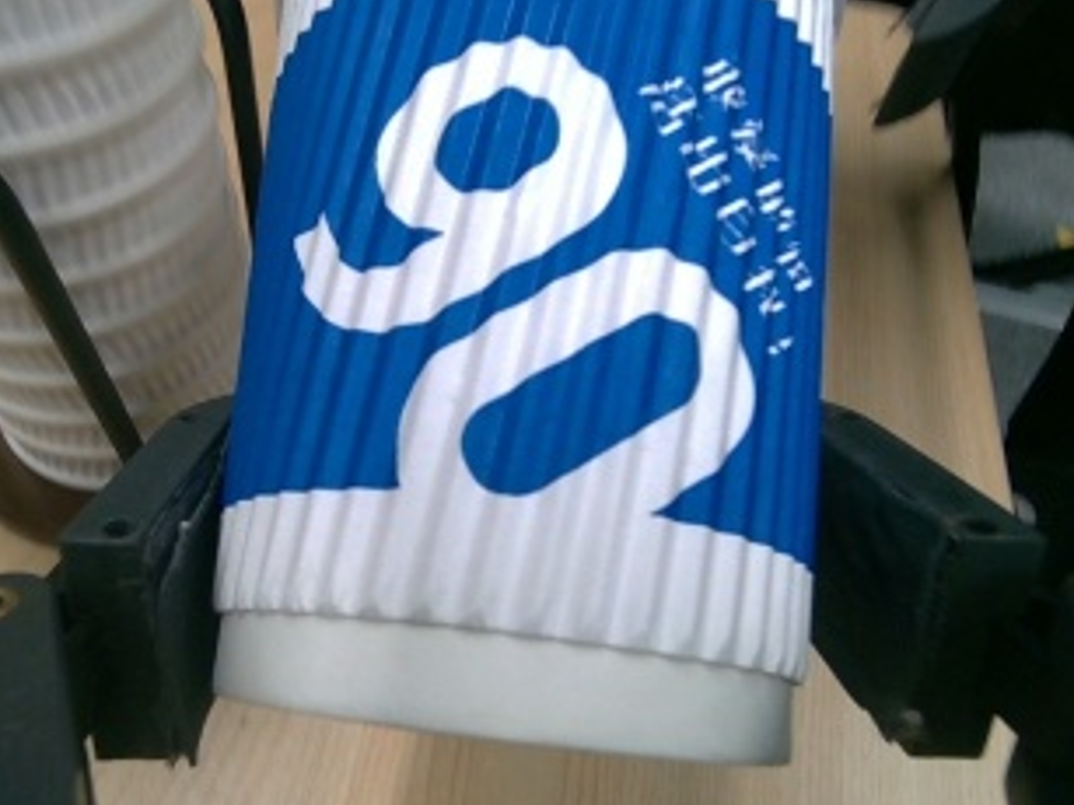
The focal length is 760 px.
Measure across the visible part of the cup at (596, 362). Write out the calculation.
Actual size ≈ 5.3 cm
Opposite edges: (247, 345), (820, 373)
Size in pixels = √((820 - 247)² + (373 - 345)²) = 574 px
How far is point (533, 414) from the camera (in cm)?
6.0
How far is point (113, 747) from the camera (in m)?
0.072
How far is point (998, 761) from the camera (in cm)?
18.0
